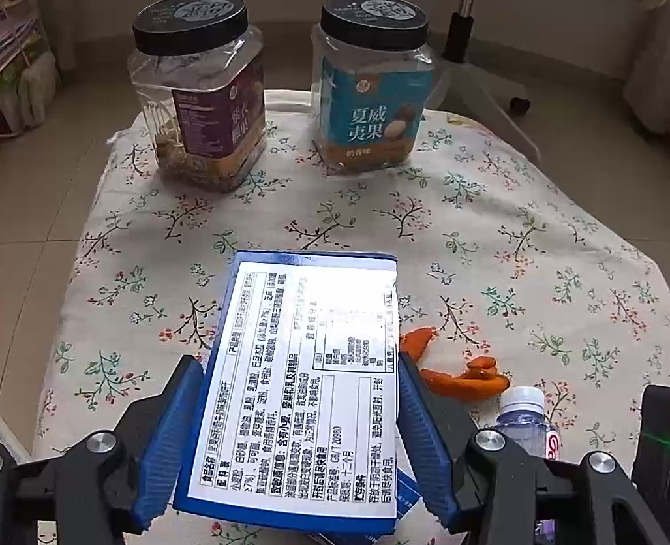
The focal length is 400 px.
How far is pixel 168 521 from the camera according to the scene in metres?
0.20

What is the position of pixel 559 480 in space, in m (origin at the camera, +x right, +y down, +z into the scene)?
(0.051, 0.046, 0.071)

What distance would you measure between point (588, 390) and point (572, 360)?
1.21 inches

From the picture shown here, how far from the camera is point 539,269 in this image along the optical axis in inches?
13.84

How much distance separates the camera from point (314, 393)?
111 millimetres

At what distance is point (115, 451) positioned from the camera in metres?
0.07

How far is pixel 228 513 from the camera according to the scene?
8.6 cm

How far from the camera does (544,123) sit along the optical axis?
100.8 centimetres

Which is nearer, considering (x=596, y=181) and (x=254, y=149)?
(x=254, y=149)

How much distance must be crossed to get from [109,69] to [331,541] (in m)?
1.31

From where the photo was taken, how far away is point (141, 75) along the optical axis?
0.27m

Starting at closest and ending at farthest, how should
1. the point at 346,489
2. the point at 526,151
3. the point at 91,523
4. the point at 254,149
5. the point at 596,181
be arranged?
1. the point at 91,523
2. the point at 346,489
3. the point at 254,149
4. the point at 526,151
5. the point at 596,181

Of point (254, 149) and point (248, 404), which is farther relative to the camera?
point (254, 149)

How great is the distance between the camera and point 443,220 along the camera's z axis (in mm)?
367

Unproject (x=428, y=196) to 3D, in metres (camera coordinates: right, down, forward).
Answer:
(0.093, -0.074, 0.382)

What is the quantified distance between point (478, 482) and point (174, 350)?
9.83 inches

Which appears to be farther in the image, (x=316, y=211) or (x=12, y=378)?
(x=12, y=378)

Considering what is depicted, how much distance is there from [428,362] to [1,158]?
3.621ft

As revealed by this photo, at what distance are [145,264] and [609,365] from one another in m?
0.42

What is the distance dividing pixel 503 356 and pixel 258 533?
8.73 inches

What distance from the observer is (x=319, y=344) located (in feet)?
0.40

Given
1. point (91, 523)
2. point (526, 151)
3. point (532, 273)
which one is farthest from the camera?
point (526, 151)

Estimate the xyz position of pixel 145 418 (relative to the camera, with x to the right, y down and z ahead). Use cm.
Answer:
(-4.3, 3.4, 8.2)
